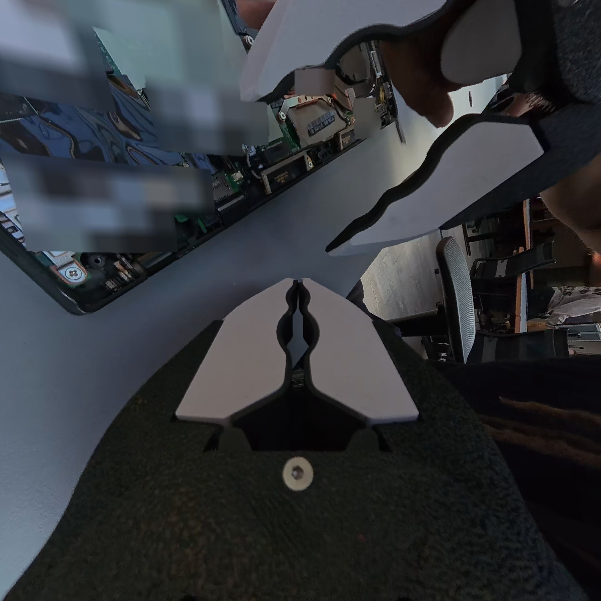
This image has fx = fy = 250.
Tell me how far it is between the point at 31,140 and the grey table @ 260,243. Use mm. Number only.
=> 94
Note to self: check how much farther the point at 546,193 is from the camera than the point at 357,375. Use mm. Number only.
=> 144
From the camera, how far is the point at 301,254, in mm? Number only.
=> 174
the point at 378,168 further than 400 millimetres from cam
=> no
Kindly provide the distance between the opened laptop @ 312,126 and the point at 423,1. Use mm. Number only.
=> 98
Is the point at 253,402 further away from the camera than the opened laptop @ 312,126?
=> no
